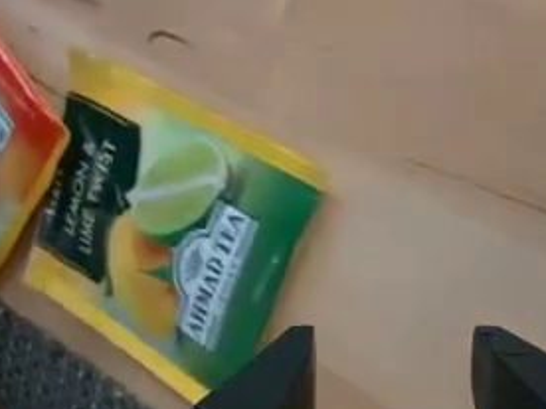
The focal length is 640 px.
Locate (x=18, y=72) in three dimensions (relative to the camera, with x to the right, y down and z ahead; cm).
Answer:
(-6.6, -3.4, 18.0)

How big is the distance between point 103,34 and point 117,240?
51mm

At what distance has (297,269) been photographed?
140 mm

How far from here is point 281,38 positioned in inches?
5.50

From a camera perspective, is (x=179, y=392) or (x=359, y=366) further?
(x=179, y=392)

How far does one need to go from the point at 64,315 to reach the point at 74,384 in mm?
19

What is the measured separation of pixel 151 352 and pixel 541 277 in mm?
97

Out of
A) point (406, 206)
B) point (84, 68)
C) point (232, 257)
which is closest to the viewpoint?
point (406, 206)

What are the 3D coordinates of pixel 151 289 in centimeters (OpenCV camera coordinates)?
(-2.9, 2.1, 16.1)

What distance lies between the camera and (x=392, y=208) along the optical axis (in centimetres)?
12.7

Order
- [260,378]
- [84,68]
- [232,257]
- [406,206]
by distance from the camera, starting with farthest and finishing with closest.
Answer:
[84,68] > [232,257] > [406,206] > [260,378]

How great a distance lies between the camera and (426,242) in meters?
0.124

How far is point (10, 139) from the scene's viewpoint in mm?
181

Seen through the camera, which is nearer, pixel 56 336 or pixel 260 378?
pixel 260 378

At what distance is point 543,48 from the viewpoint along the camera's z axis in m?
0.110

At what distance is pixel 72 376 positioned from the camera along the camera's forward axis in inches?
7.14

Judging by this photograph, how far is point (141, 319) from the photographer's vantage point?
16.4cm

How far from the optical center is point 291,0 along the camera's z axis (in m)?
0.138

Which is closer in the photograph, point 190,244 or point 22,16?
point 190,244

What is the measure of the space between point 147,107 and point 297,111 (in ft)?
0.136

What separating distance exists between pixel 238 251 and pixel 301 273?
0.016 meters

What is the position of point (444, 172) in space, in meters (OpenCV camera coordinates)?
(0.033, -0.006, 0.121)

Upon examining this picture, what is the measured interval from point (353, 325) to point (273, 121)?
47mm
